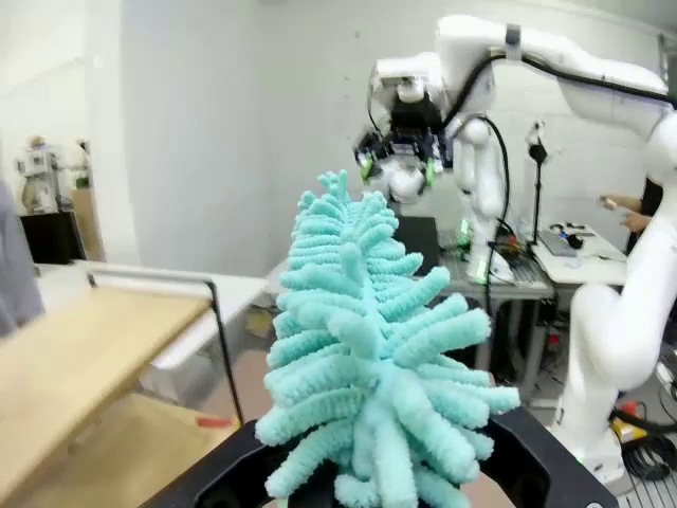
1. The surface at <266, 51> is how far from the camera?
Roughly 3.08m from the viewpoint.
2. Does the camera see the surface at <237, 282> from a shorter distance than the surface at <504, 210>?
yes
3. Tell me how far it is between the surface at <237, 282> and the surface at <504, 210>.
Estimated: 1.18m.
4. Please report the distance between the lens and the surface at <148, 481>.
About 0.36m.
